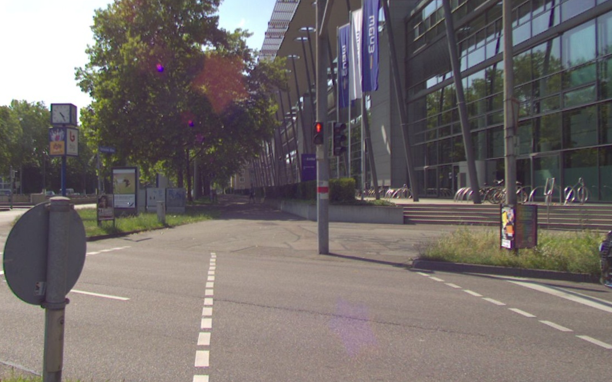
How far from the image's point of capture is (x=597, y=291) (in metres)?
9.13

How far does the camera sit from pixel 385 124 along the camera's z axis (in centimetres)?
5247

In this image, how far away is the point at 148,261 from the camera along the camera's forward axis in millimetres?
11885

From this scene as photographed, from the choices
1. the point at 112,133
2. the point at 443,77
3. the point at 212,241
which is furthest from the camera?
the point at 443,77

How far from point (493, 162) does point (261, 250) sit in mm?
27133

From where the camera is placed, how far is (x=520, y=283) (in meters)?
9.88

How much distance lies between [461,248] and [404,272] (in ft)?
5.61

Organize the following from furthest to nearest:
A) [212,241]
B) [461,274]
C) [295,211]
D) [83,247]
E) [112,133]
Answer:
[112,133], [295,211], [212,241], [83,247], [461,274]

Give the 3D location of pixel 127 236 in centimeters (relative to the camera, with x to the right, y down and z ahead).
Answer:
(-600, 152, 1803)

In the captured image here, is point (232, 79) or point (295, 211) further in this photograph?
point (232, 79)

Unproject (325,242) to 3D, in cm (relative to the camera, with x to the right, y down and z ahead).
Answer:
(52, 139, 1589)

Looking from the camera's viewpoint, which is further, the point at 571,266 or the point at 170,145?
the point at 170,145

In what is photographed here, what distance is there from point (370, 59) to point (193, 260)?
17123 millimetres

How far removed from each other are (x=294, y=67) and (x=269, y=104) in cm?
3365

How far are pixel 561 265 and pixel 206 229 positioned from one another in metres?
12.5

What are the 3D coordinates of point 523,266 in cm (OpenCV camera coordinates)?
(396, 135, 1106)

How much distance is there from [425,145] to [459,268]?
123 feet

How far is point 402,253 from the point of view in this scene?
13564 millimetres

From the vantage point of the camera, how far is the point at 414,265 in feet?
39.2

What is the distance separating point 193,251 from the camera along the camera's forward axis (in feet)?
47.3

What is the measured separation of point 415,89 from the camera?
52.6 m

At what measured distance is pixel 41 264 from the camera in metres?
10.7

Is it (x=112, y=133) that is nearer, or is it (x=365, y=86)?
(x=365, y=86)
